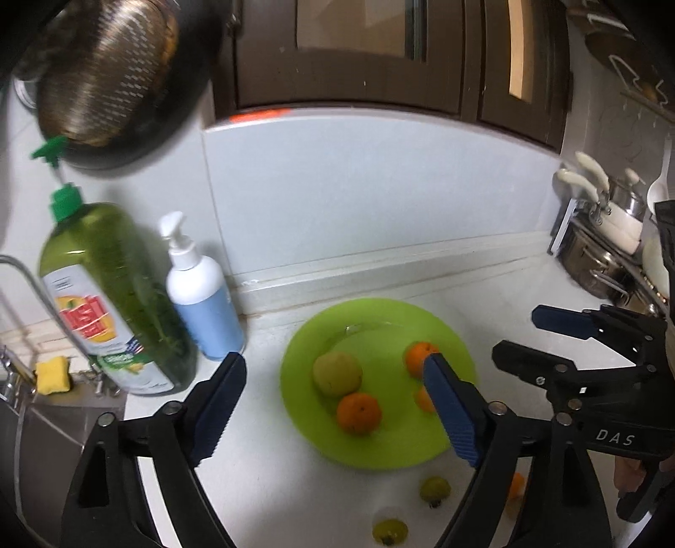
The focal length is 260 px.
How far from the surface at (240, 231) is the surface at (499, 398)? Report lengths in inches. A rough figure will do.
15in

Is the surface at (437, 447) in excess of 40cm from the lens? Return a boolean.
False

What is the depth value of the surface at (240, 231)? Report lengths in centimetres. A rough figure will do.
29cm

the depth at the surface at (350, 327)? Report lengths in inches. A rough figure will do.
13in

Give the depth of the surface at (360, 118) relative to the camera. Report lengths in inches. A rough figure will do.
9in

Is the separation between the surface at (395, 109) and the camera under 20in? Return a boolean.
True

